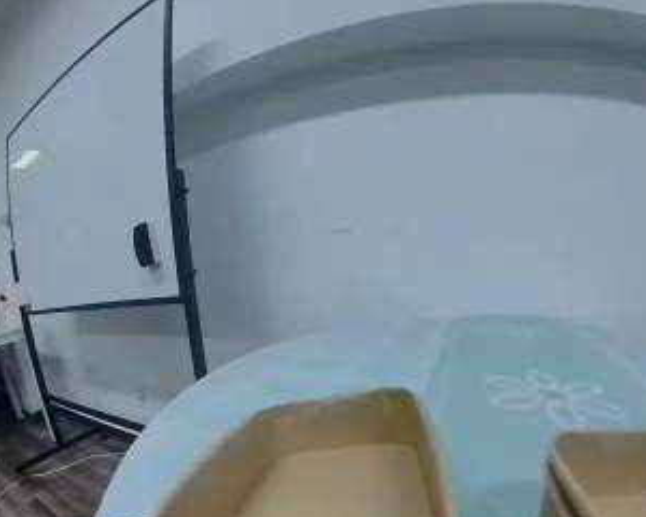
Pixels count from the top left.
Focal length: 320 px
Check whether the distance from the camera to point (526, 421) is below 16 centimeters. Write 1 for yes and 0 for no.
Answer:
0
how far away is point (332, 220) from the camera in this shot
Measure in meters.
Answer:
1.002 meters.
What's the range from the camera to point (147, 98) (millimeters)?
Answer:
850 millimeters.
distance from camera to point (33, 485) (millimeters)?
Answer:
1001 millimeters.
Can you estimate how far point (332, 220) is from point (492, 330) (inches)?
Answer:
21.6 inches.
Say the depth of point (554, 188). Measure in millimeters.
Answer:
775 millimeters.
